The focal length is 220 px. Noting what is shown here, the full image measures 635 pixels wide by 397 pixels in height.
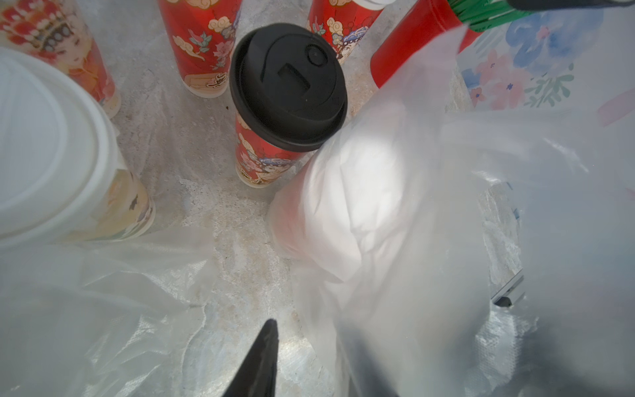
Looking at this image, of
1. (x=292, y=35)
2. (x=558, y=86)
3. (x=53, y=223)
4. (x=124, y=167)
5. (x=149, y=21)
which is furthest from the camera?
(x=558, y=86)

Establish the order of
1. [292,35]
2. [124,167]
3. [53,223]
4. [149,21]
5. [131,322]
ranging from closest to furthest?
1. [53,223]
2. [124,167]
3. [292,35]
4. [131,322]
5. [149,21]

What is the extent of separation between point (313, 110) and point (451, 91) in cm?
54.1

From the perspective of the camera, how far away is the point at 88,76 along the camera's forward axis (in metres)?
0.20

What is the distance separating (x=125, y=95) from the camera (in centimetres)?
26.4

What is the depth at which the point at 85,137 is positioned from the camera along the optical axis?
105 mm

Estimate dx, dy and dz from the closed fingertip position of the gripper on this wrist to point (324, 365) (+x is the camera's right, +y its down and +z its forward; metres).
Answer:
(0.016, 0.155, 0.204)

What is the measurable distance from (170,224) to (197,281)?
0.07 meters

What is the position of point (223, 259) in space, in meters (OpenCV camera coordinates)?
(-0.110, 0.067, 0.275)

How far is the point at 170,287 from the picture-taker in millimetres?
249

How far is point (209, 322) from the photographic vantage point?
0.26m

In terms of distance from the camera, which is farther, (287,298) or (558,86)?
(558,86)

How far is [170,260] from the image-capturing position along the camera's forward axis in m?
0.25

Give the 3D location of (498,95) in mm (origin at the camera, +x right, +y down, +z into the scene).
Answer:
(467, -251, 558)

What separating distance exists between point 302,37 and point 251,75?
0.05 m

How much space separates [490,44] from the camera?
0.55 metres

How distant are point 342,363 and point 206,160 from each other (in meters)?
0.26

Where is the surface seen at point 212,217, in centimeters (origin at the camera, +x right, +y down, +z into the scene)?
(-12.6, 1.8, 27.8)

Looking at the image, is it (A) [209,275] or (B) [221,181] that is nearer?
(A) [209,275]

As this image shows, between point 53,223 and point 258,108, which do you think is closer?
point 53,223

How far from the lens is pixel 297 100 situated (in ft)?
0.47

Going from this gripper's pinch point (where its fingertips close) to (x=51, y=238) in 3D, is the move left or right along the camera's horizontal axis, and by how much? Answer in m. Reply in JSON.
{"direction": "left", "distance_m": 0.119}

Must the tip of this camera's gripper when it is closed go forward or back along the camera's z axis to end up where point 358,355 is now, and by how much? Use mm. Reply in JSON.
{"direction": "back", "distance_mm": 18}

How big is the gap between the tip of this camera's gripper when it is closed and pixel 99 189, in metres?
0.12

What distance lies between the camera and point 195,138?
0.939 ft

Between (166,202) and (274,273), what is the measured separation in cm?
15.3

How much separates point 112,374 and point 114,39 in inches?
13.78
